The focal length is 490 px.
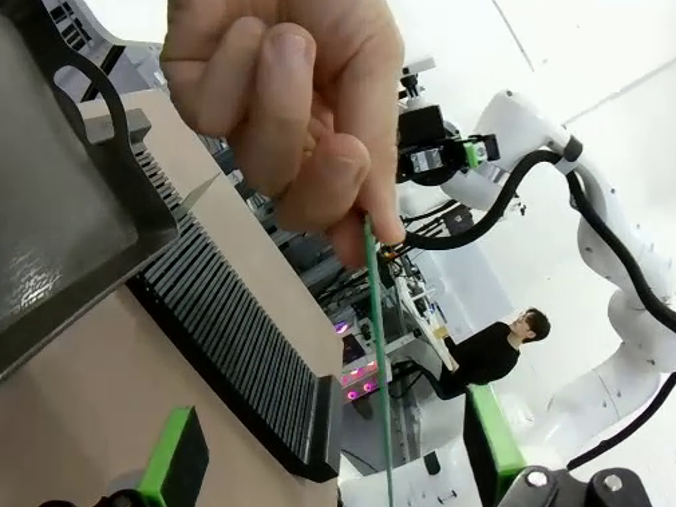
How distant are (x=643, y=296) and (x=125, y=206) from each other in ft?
2.163

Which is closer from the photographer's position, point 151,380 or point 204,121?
point 204,121

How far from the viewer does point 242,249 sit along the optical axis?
0.754 metres

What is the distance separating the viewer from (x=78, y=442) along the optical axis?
294 mm

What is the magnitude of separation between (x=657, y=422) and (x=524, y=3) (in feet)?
10.960

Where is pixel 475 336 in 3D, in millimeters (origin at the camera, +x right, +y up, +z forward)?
(809, -480, 2734)

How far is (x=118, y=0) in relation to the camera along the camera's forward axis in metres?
0.808

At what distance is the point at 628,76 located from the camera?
11.909 feet

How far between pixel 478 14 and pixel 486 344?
2.631 m

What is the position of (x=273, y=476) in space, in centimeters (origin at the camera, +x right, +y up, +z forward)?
(-6.9, -24.6, 49.2)

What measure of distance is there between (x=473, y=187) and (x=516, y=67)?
143.67 inches

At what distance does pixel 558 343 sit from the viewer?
3724 mm

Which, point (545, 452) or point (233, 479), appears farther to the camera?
point (545, 452)

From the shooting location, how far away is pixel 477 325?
2.575m

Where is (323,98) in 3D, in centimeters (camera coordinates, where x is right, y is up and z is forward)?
(-0.5, 5.8, 17.5)

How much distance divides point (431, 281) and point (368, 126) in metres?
2.539

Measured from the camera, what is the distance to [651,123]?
3.782 m

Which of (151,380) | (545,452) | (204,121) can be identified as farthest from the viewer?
(545,452)

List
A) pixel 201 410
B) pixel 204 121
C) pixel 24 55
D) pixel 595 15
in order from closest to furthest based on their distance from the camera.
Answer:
pixel 204 121 → pixel 24 55 → pixel 201 410 → pixel 595 15

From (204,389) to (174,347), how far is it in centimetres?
5.4

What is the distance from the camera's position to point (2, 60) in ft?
0.937

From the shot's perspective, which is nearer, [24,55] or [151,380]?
[24,55]

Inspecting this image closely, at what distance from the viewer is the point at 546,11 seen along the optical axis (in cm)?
347.9
